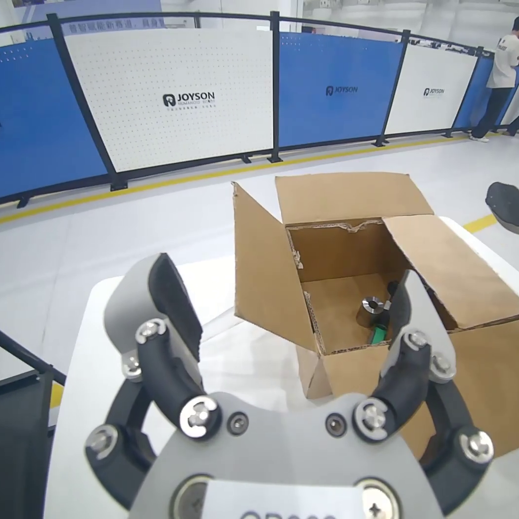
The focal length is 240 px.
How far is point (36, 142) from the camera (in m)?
1.57
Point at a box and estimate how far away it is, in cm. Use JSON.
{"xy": [349, 233], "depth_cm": 44.2}
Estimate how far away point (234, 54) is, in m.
1.78
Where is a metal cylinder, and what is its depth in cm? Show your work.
Position in the image: (372, 307)
Edge pixels: (359, 324), (377, 299)
Apparent span = √((377 - 359)² + (324 - 299)²) = 31 px
Real span ≈ 5.8 cm
Depth = focal length · real span / apparent span = 240 · 5.8 / 31 = 44.9 cm
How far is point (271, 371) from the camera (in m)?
0.39
